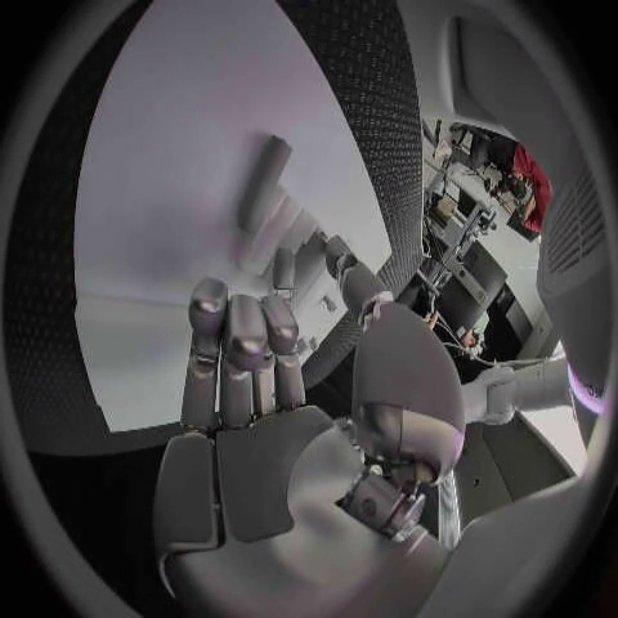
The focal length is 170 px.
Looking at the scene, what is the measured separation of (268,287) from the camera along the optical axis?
0.168 meters

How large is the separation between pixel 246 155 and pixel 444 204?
149.6 cm

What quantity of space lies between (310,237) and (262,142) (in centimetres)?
8.5

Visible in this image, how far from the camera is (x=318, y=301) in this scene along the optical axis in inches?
9.69

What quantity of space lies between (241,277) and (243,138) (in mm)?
87

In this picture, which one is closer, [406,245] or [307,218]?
[307,218]

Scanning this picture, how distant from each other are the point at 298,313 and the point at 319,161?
149 millimetres

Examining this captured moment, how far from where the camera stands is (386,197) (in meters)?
0.201

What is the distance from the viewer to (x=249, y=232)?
0.118 metres

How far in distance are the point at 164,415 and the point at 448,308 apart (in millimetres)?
1428

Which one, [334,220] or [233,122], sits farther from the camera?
[334,220]

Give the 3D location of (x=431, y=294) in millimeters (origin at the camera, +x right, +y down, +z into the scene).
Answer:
(886, -78, 1015)

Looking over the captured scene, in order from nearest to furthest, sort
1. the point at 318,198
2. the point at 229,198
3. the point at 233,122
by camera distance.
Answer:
the point at 233,122 < the point at 229,198 < the point at 318,198

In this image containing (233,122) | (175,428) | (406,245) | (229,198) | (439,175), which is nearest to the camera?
(233,122)

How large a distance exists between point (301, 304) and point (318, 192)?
0.119 metres

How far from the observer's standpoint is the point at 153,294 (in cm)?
9.6

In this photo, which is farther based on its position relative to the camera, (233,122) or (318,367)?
(318,367)

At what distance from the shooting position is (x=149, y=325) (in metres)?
0.105

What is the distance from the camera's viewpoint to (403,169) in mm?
182

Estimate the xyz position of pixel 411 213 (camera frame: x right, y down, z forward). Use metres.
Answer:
(0.200, -0.143, 0.270)

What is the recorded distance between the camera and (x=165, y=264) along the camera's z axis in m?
0.092

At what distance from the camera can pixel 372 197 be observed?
17.7 centimetres

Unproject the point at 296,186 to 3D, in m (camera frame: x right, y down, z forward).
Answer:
(-0.006, -0.073, 0.118)
